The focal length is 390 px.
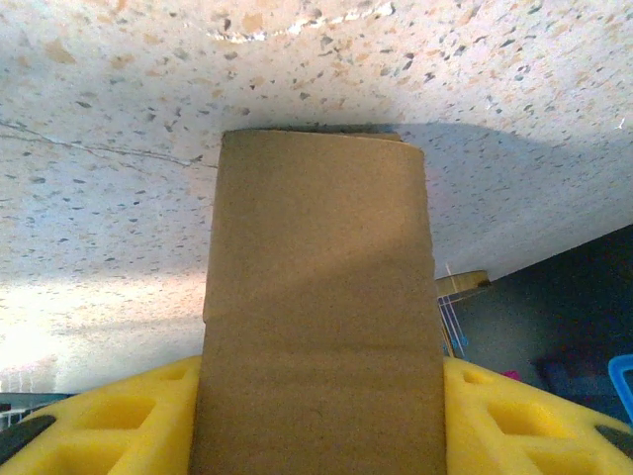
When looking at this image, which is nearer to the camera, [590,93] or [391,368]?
[391,368]

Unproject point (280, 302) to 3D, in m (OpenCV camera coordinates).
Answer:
(-0.007, 0.014, 0.080)

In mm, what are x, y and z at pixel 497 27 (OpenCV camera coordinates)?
(43, -49, 89)

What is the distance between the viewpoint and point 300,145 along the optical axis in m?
0.088

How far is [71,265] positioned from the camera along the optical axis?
0.516 ft

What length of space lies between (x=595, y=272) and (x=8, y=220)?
580 mm

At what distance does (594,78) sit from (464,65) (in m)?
0.055

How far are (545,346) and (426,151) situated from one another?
1.837 ft

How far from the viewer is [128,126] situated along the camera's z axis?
9.0 centimetres

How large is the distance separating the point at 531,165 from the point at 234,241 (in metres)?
0.159

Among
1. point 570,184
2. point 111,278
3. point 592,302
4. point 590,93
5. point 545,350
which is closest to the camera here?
point 590,93

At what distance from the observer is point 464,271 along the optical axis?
0.456 metres

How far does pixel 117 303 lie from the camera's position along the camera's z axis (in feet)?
0.735

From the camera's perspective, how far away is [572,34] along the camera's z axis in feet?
0.323

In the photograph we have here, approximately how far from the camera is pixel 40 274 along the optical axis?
0.158 meters

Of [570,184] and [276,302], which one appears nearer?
[276,302]

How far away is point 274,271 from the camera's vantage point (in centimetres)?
8.1
